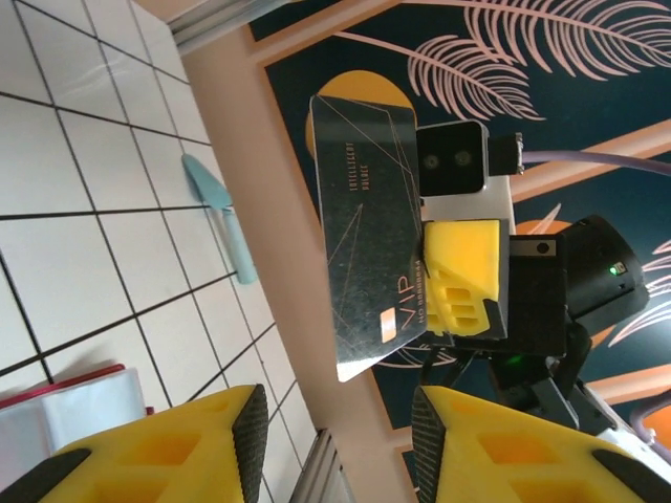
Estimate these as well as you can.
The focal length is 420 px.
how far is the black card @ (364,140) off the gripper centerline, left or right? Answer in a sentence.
Lining my fingers up with the black card @ (364,140) takes a sideways move of 0.8 centimetres right.
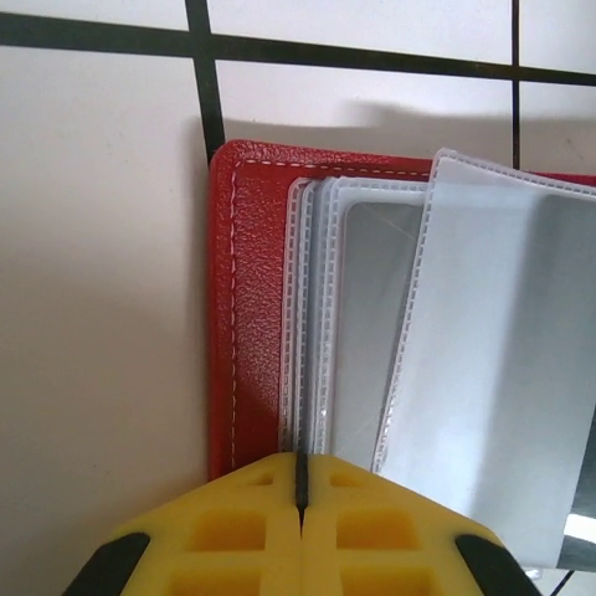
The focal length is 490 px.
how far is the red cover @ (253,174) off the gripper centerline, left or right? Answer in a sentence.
Lining my fingers up with the red cover @ (253,174) takes a sideways move of 0.8 centimetres left.
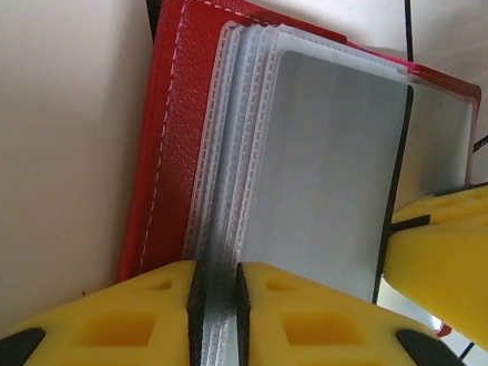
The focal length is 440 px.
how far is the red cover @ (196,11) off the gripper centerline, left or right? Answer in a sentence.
Lining my fingers up with the red cover @ (196,11) takes a sideways move of 0.5 centimetres left.
